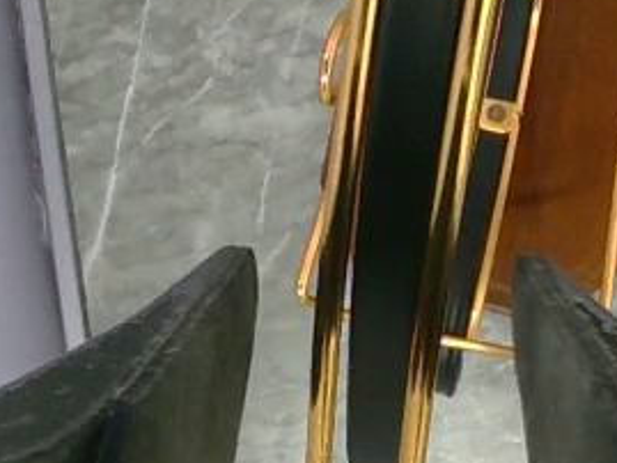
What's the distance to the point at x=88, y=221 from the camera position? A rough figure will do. 445 mm
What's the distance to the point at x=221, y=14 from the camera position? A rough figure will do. 414 mm
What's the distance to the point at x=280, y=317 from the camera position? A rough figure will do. 424 mm
